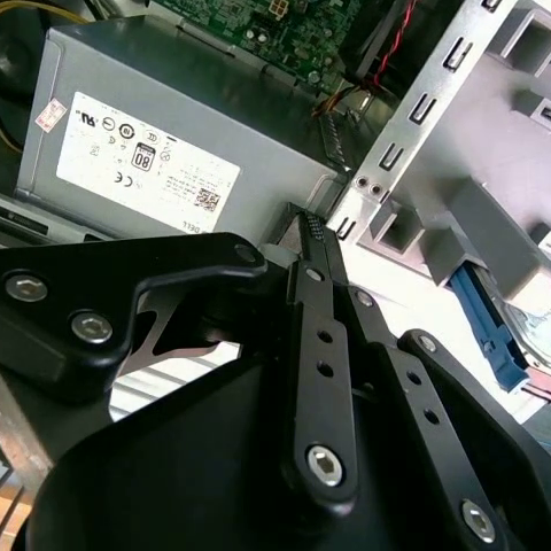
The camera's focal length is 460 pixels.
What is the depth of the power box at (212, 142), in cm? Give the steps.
True span: about 13.8 cm
Endpoints: (33, 106), (341, 168)
Span in the image = sqrt((341 - 33)^2 + (168 - 106)^2) = 314 px
Distance = focal length * true span / span in the image = 460 * 13.8 / 314 = 20.2 cm
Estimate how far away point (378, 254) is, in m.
0.408
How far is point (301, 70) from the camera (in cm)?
31.3
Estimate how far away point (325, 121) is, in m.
0.272
